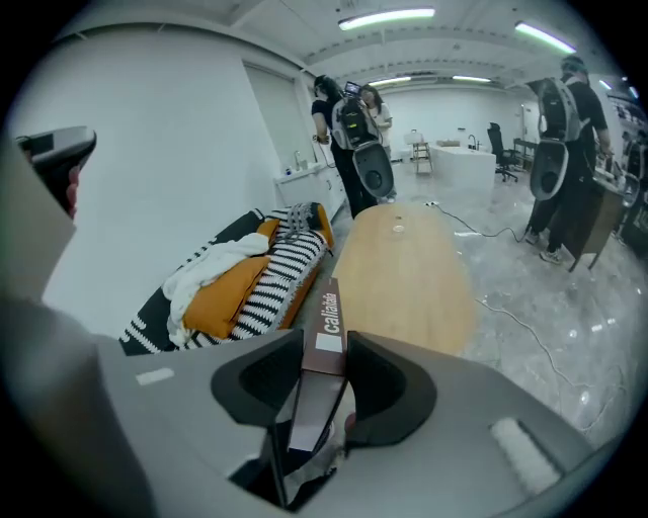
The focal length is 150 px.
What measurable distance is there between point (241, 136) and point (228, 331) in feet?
5.241

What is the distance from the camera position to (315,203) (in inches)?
43.04

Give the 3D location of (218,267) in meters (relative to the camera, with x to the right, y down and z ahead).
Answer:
(-0.583, 0.053, 0.721)

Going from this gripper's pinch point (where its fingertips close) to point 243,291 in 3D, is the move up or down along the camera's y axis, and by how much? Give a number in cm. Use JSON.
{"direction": "down", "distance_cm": 11.4}

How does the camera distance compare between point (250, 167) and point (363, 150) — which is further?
point (250, 167)

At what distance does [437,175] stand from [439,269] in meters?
3.269

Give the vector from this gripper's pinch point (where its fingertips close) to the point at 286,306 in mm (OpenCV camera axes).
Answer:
(-194, 188, 621)

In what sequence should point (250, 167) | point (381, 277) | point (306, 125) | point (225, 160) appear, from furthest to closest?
point (306, 125) > point (250, 167) > point (225, 160) > point (381, 277)

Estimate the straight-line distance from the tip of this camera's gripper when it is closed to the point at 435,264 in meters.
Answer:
0.549

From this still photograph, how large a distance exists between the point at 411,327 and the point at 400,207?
75.7cm

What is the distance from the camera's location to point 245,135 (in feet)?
3.686

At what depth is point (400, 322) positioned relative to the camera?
1.242 feet

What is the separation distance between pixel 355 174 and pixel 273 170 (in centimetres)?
92.8

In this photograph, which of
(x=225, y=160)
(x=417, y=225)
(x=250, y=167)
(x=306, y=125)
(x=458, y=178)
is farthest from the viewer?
(x=306, y=125)

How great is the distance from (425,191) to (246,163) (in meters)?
2.561

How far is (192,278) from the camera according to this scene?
0.691 meters

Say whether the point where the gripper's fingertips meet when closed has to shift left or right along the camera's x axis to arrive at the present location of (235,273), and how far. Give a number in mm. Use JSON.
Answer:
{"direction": "left", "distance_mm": 482}

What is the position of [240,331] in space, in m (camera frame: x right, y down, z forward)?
(-0.392, 0.336, 0.602)

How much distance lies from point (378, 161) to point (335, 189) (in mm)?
892

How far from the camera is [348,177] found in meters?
1.240

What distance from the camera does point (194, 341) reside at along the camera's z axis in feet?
1.933

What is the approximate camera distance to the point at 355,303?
0.464 metres

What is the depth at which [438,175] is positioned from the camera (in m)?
2.429

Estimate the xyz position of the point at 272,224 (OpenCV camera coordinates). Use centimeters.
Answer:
(-43.3, -27.4, 117.9)

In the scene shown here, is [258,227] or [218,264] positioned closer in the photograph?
[218,264]

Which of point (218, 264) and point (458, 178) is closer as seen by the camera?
point (218, 264)

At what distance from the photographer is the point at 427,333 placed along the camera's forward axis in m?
0.328
